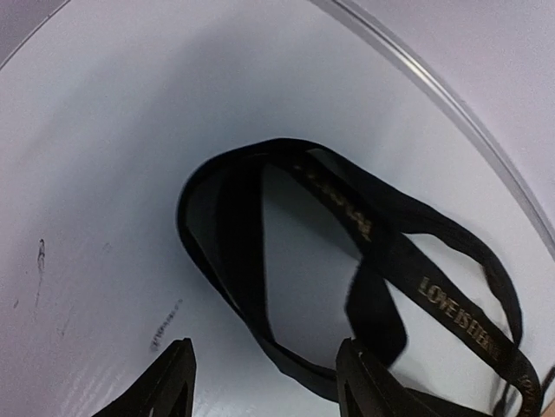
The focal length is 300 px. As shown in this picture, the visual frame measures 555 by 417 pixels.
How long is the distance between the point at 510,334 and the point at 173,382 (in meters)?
0.251

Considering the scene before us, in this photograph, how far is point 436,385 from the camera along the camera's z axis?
0.148m

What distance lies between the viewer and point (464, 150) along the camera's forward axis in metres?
0.187

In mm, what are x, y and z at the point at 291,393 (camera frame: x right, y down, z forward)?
(11, 96, 128)

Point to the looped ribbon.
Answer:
[381,252]

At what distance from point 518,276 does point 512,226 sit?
43 millimetres

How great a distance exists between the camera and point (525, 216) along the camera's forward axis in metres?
0.192

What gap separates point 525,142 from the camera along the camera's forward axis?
0.189 meters

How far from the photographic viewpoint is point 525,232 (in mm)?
189

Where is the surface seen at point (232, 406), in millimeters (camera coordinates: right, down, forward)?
(-18, 99, 120)

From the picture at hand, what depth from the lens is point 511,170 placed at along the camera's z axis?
0.194m

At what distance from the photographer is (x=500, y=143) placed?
196mm

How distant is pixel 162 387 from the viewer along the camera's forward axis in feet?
0.211
